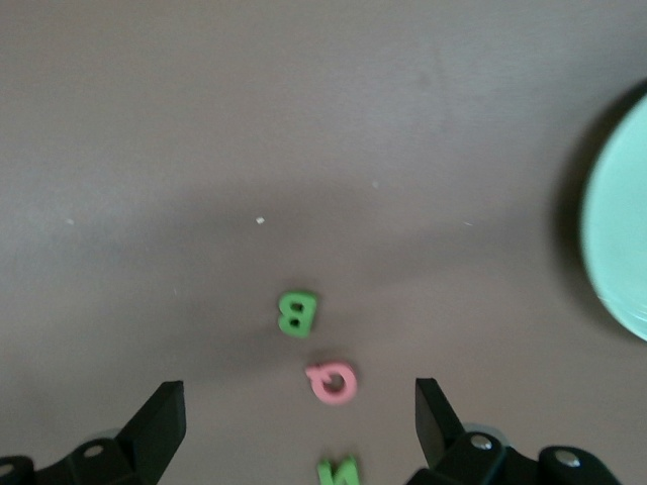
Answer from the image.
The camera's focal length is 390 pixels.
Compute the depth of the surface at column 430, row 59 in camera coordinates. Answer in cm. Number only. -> 24.9
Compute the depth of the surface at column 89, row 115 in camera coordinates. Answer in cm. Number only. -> 25.8
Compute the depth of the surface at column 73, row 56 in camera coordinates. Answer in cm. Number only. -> 25.1
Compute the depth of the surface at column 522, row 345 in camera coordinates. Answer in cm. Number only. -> 28.8
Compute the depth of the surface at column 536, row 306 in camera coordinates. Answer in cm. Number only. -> 28.2
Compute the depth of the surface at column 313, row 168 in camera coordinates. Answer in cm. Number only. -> 26.4
